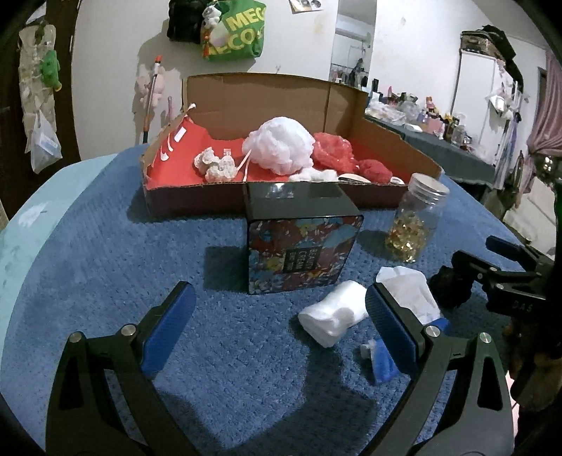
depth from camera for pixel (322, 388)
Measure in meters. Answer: 0.092 m
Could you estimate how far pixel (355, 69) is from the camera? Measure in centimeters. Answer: 108.2 cm
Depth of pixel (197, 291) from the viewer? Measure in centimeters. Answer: 13.6 cm
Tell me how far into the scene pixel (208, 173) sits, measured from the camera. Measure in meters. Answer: 0.228 m
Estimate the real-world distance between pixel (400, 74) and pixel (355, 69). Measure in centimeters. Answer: 40.6 cm
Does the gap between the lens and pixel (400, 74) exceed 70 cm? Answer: yes
